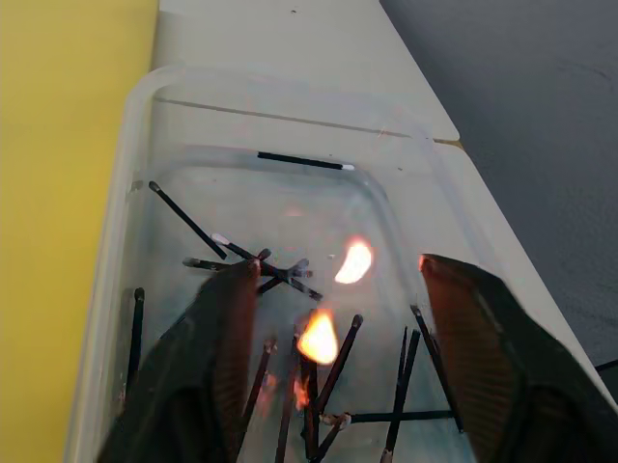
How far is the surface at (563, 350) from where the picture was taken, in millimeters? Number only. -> 66
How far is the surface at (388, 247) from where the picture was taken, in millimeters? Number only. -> 216
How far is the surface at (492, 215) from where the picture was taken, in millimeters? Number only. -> 265
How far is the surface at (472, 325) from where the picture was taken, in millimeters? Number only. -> 76
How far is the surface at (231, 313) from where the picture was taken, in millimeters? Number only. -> 75
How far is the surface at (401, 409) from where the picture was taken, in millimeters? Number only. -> 162
